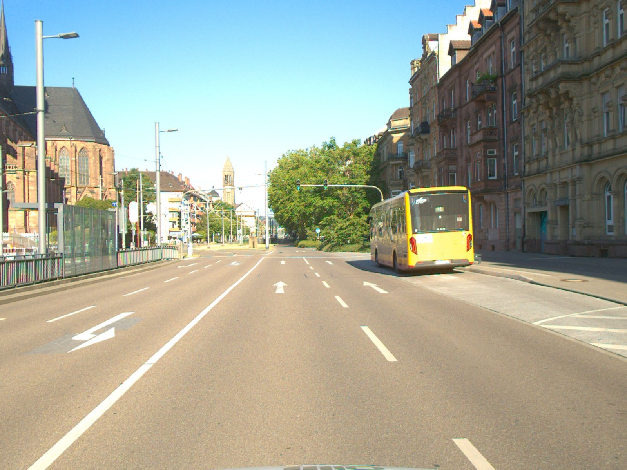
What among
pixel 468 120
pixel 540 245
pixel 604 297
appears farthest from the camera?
pixel 468 120

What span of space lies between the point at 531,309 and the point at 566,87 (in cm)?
2440

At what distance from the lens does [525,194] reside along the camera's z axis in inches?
1663

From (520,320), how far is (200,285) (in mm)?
12503

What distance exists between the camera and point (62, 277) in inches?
916

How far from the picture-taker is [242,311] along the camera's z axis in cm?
1296

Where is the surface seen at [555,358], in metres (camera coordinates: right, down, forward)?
(3.04, 1.49, 8.04)

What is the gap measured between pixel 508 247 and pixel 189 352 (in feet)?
132

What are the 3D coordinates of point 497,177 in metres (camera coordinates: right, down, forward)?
(13.50, -4.02, 46.68)

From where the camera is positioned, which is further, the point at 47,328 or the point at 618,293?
the point at 618,293

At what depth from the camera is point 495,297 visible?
15.7 metres

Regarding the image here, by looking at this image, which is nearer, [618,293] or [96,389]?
[96,389]

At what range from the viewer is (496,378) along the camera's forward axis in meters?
6.93

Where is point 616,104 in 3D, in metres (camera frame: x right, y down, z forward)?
(14.74, -6.05, 31.05)

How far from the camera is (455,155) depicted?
57.6 meters

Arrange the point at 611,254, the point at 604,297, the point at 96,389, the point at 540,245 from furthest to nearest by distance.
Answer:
the point at 540,245
the point at 611,254
the point at 604,297
the point at 96,389

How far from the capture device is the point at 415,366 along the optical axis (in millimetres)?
7657

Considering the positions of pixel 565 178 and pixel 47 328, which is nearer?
pixel 47 328

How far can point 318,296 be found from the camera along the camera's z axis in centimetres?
1651

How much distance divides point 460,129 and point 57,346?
51334 mm

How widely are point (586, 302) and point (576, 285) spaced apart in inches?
128

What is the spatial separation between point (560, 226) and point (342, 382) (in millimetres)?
32803

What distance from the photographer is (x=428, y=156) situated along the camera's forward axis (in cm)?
7009
